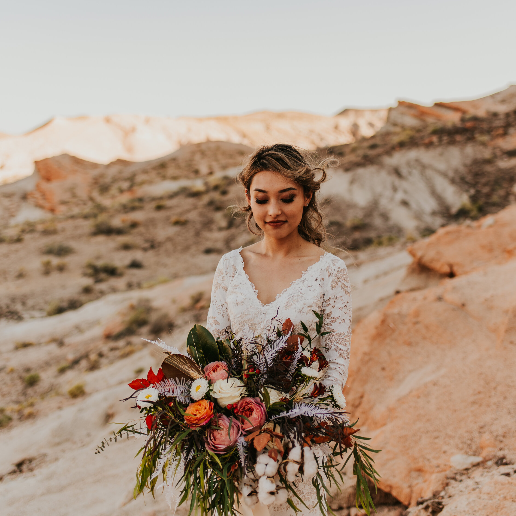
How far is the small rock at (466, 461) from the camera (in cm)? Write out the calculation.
Edges: (449, 459), (482, 461)
Real span ≈ 25.5 cm
Span in pixels = √((482 - 449)² + (461 - 459)²) = 33 px
Focal length ≈ 480 px
Distance from the camera = focal length × real span / span in pixels = 480 × 25.5 / 33 = 370.9 cm
